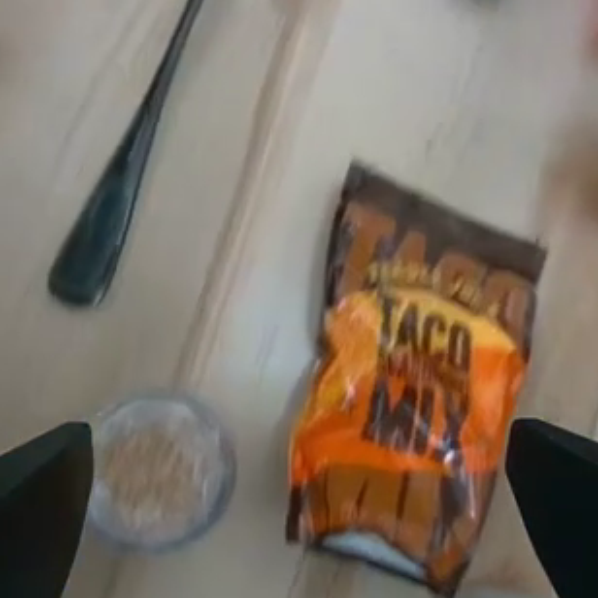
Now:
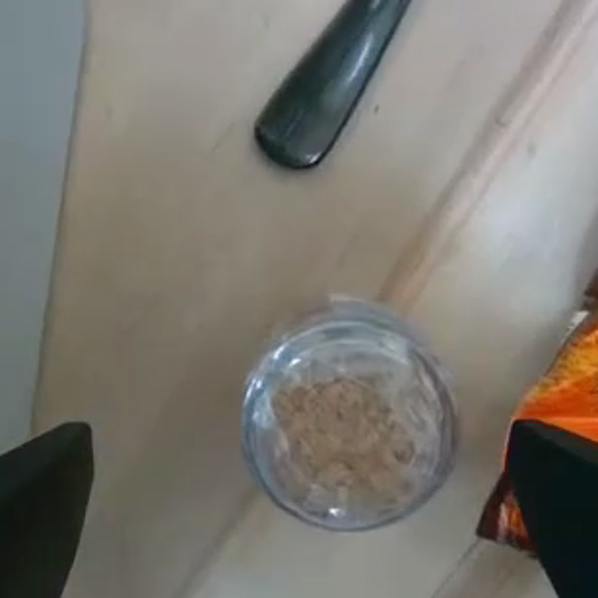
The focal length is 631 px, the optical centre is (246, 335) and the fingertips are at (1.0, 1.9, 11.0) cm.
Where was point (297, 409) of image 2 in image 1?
[109, 463]
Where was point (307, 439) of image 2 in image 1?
[122, 483]
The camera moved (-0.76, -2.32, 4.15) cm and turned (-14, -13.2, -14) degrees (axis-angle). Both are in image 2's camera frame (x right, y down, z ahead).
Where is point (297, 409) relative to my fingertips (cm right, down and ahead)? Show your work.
Same point in image 1: (109, 463)
Lens distortion: small
Without the rotation = (109, 463) rotated by (14, 13.2, 14) degrees = (249, 289)
Shift in y = 289 - 409 = -120 px
Pixels from centre = 289 - 335 = -46 px
Depth = (focal length * move down - pixels from centre * move ahead) / shift = (631 * (-2.32) - (-46) * 4.15) / (-120) = (-1463.92 - (-190.9)) / (-120) = -1273.02 / (-120) = 10.6 cm
Right of the camera = (x - centre x) * depth / focal length = (297 - 246) * 10.6 / 631 = 0.9 cm
Down from the camera = (y - centre y) * depth / focal length = (409 - 335) * 10.6 / 631 = 1.2 cm
From the fingertips = (right, down, depth) - fingertips = (0.9, 1.2, 10.6) - (1.0, 1.9, 11.0) = (-0.1, -0.7, -0.4) cm
Between the fingers? yes
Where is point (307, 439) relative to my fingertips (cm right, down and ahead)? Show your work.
Same point in image 1: (122, 483)
Lens distortion: small
Without the rotation = (122, 483) rotated by (14, 13.2, 14) degrees = (257, 310)
Shift in y = 310 - 439 = -129 px
Pixels from centre = 310 - 335 = -25 px
Depth = (focal length * move down - pixels from centre * move ahead) / shift = (631 * (-2.32) - (-25) * 4.15) / (-129) = (-1463.92 - (-103.75)) / (-129) = -1360.17 / (-129) = 10.5 cm
Right of the camera = (x - centre x) * depth / focal length = (307 - 246) * 10.5 / 631 = 1.0 cm
Down from the camera = (y - centre y) * depth / focal length = (439 - 335) * 10.5 / 631 = 1.7 cm
From the fingertips = (right, down, depth) - fingertips = (1.0, 1.7, 10.5) - (1.0, 1.9, 11.0) = (0.0, -0.2, -0.5) cm
Between the fingers? yes
